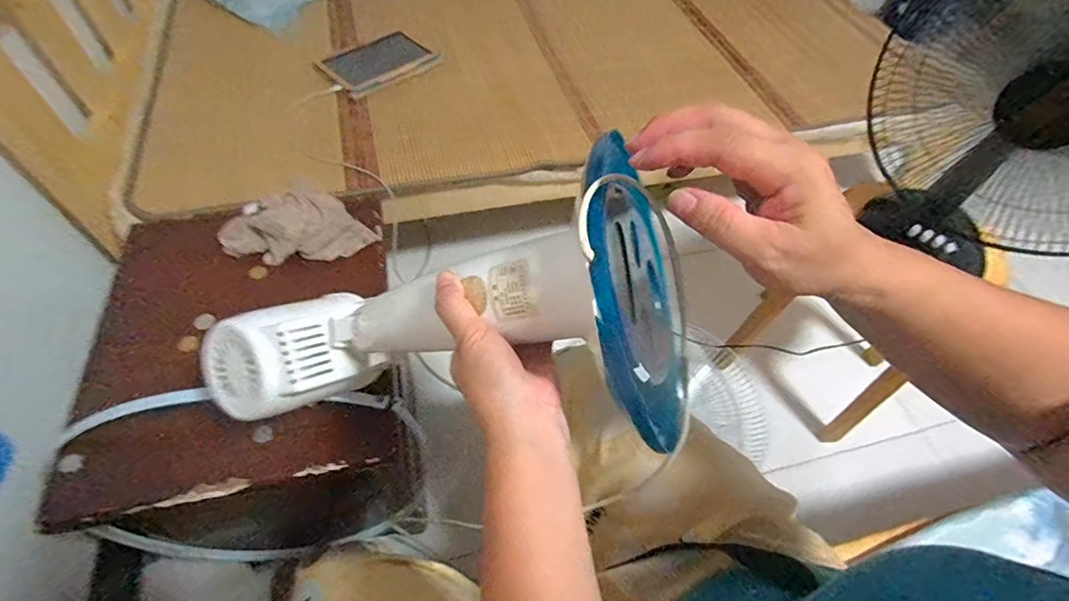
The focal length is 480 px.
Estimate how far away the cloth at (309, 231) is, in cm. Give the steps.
Opposite edges: (217, 241), (379, 229)
True size ≈ 21.6 cm
Size in the image = √((379 - 217)² + (241 - 229)²) = 162 px
Distance from the camera = focal length · true size / size in the image = 480 · 21.6 / 162 = 64.0 cm
